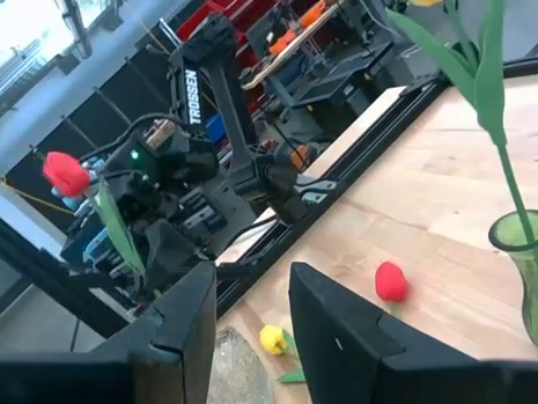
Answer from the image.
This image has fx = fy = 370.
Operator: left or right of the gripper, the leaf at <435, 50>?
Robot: right
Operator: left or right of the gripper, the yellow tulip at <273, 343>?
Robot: right
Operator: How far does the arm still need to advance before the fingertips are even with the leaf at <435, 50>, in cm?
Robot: 15.8 centimetres
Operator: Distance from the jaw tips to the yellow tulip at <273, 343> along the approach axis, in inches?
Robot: 11.3 inches
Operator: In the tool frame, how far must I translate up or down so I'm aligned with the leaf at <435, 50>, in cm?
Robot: up by 6.8 centimetres
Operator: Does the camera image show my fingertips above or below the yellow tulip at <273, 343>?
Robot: above
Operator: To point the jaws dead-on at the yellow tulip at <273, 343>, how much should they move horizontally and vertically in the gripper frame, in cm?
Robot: right by 5.5 centimetres, then down by 26.9 centimetres
